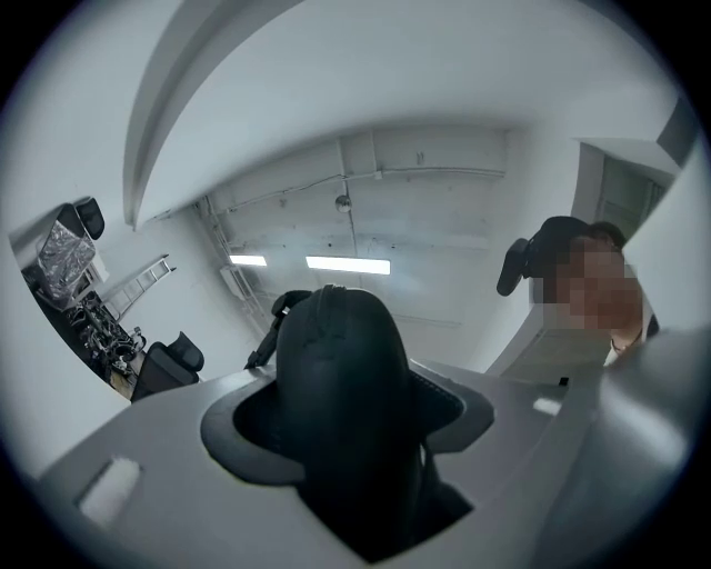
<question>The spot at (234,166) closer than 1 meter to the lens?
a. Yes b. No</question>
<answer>b.</answer>
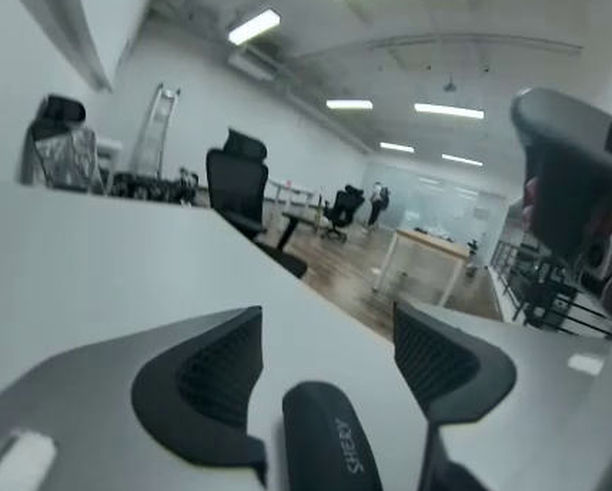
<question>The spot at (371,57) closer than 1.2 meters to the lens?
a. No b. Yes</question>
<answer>a.</answer>
